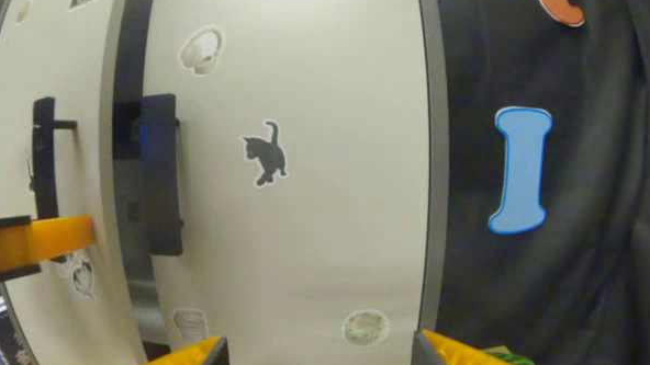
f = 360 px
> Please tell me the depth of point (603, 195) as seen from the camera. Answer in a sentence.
It's 66.7 centimeters away.
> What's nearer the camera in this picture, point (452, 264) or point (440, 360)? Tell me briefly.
Going with point (440, 360).
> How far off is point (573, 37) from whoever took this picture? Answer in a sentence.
I'd estimate 62.0 centimeters.
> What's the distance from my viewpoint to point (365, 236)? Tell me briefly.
Roughly 28.4 centimeters from the viewpoint.
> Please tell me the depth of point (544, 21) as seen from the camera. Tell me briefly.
Approximately 61.6 centimeters.
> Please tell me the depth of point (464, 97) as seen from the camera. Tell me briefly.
About 64.3 centimeters from the camera.
